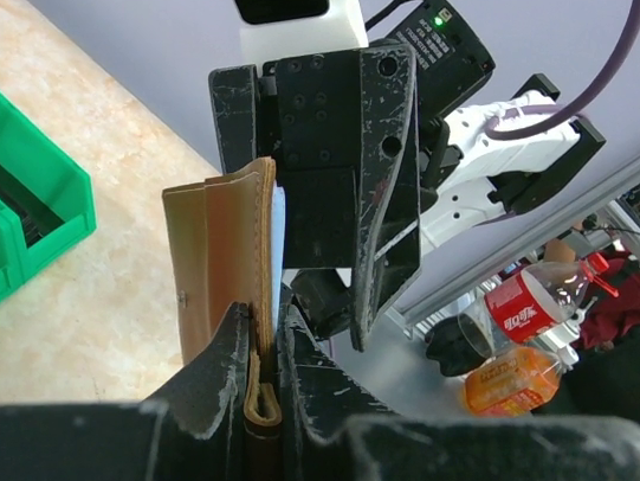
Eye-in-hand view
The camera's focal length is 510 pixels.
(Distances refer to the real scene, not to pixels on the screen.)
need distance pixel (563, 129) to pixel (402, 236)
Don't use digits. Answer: Thirty-four centimetres
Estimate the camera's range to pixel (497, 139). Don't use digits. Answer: Forty-four centimetres
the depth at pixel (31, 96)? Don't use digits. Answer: Sixty-four centimetres
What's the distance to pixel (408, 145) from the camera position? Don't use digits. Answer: Twenty-three centimetres
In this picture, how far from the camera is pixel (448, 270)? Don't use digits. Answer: Ninety-seven centimetres
